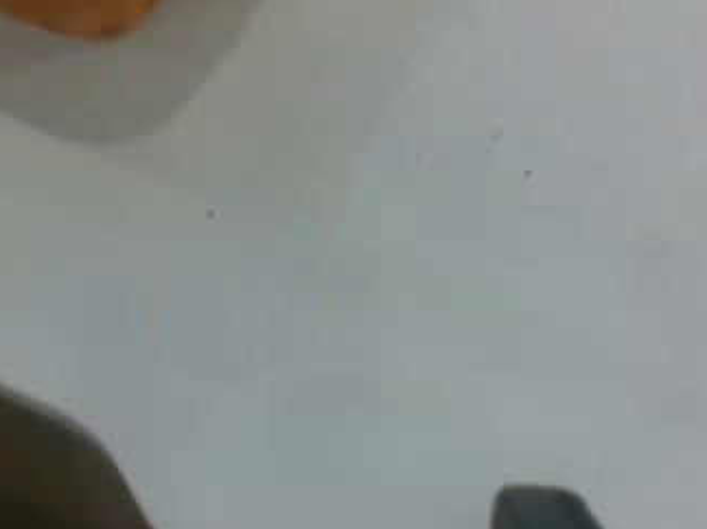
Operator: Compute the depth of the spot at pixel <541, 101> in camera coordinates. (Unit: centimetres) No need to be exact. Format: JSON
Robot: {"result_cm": 47}
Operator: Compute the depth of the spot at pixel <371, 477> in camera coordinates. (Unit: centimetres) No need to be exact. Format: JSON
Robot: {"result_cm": 41}
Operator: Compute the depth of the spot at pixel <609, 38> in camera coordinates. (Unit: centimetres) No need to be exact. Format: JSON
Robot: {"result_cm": 48}
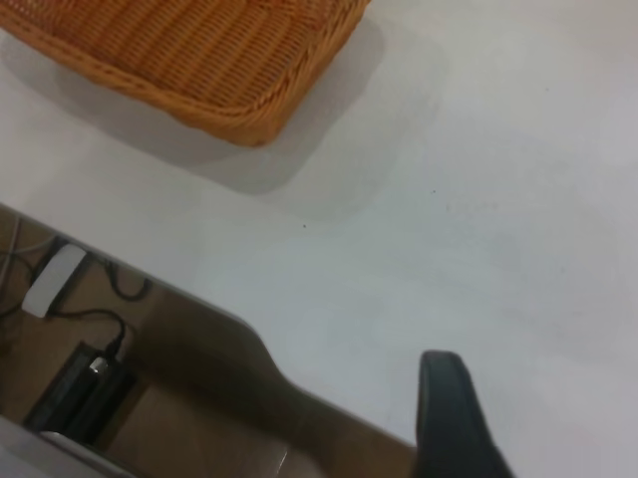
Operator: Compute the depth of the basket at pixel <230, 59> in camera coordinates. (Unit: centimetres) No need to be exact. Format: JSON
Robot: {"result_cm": 49}
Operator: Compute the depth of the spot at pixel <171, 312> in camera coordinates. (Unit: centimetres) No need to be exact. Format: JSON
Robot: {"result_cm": 118}
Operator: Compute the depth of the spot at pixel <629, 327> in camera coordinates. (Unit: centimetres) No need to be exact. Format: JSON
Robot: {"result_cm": 41}
